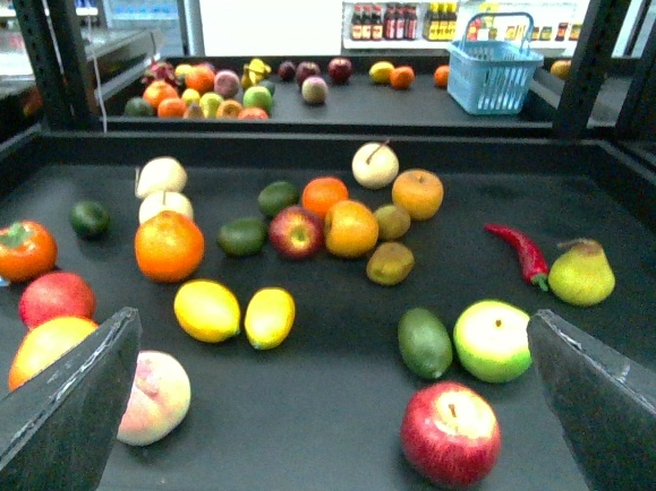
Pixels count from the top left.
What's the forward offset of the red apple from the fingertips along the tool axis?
15.5 cm
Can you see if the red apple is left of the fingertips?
Nope
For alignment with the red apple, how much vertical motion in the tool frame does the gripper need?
Down by 25.9 cm
